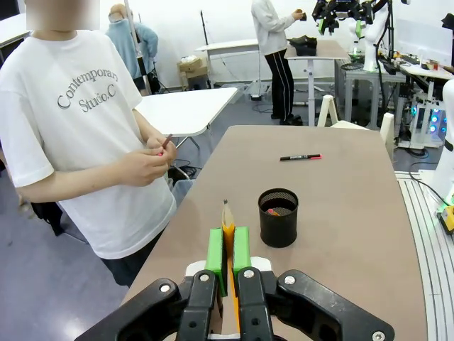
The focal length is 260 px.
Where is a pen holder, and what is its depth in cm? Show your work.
Position in the image: (278, 204)
Edge pixels: (278, 188), (278, 247)
Span in pixels = 247 - 188 = 59 px
True span: about 12.7 cm
Depth = focal length * true span / span in pixels = 260 * 12.7 / 59 = 56.0 cm
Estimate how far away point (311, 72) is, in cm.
226.0
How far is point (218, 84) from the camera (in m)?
4.241
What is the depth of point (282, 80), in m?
2.589
